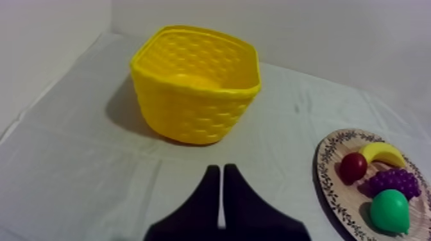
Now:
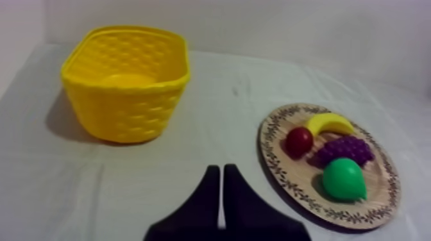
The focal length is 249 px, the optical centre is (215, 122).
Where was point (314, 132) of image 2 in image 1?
[368, 160]
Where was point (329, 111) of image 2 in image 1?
[383, 140]
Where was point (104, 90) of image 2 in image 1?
[176, 88]
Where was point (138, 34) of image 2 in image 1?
[209, 38]
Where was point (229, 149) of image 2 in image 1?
[287, 165]
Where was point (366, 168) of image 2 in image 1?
[411, 203]
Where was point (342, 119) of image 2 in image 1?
[394, 150]
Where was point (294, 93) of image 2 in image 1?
[352, 118]
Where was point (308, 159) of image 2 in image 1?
[358, 186]
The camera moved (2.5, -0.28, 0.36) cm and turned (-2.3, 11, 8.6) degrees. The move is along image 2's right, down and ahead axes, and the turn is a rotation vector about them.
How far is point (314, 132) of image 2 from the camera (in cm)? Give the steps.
Same point in image 1: (368, 160)
Lens distortion: too large to triangulate
Depth ≈ 44.7 cm
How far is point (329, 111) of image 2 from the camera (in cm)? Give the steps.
Same point in image 1: (383, 140)
Lens distortion: too large to triangulate
Depth ≈ 55.3 cm
